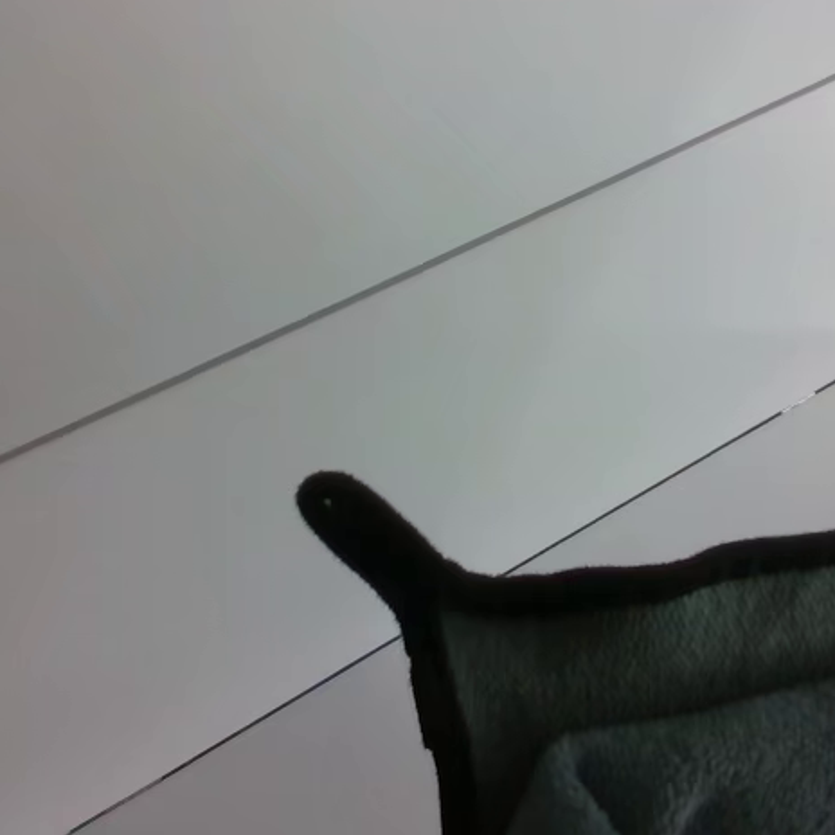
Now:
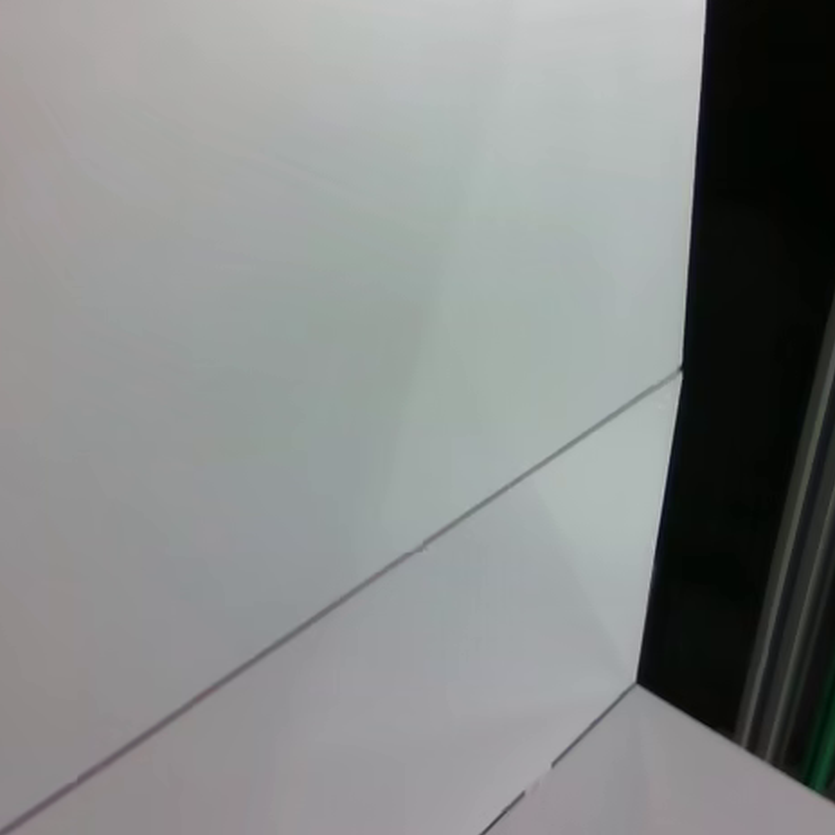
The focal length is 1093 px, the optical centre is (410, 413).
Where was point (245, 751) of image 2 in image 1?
[537, 296]
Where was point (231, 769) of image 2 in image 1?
[521, 310]
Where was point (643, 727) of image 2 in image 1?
out of view
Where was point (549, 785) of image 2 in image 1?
[809, 409]
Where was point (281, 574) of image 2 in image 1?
[611, 110]
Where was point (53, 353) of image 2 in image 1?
out of view
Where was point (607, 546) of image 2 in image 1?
out of view
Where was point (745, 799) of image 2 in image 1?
out of view
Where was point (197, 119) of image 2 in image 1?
out of view
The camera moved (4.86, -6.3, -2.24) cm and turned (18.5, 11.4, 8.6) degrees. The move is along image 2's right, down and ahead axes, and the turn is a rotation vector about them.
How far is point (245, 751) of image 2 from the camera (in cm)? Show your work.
In image 1: (537, 296)
Lens distortion: small
With the camera's turn undone = (537, 296) rotated by (-18.5, -11.4, -8.6) degrees = (326, 651)
Disparity in y = 651 − 751 = -100 px
Pixels from centre = 651 − 413 = 238 px
Depth = (focal length × move down − pixels from centre × move ahead) / disparity = (1093 × (-6.3) − 238 × (-2.24)) / (-100) = (-6885.9 − (-533.12)) / (-100) = -6352.78 / (-100) = 63.5 cm
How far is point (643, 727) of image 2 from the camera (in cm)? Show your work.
In image 1: out of view, so can't triangulate
Depth by eye ≈ 106.1 cm
